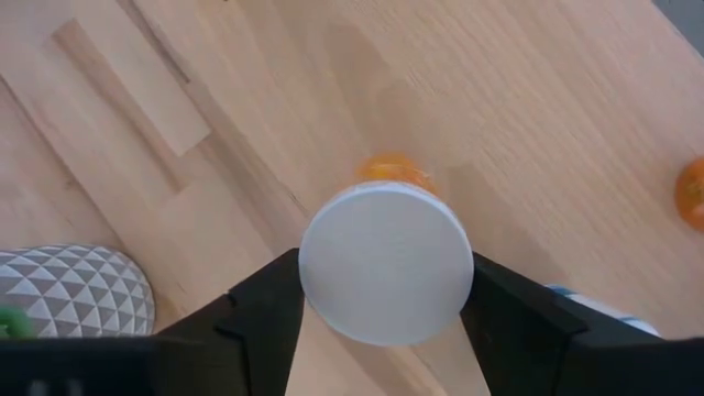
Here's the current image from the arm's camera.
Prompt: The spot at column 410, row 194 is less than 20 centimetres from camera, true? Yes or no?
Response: Yes.

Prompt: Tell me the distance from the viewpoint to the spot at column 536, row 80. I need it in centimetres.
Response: Depth: 17.4 centimetres.

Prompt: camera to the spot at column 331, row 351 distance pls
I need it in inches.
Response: 12.9 inches from the camera.

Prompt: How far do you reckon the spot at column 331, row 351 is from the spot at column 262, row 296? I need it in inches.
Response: Close to 11.0 inches.

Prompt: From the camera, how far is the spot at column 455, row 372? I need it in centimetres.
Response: That's 17.5 centimetres.

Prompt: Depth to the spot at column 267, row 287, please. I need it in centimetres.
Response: 7.8 centimetres or so.

